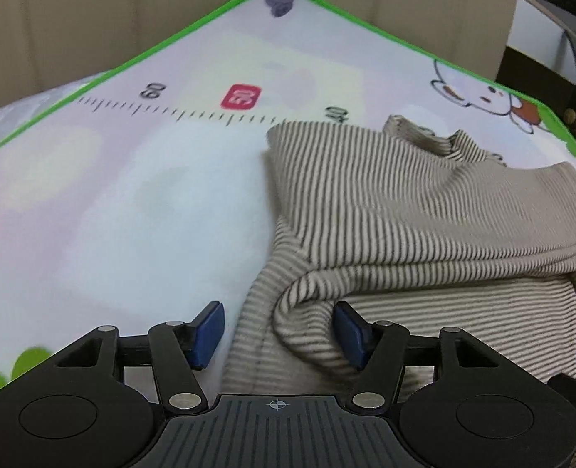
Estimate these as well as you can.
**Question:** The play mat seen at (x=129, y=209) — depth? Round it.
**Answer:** ~19cm

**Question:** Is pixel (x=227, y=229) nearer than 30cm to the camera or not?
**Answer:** yes

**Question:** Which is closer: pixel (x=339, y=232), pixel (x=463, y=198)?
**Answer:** pixel (x=339, y=232)

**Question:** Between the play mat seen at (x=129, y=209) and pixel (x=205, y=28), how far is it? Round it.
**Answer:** ~30cm

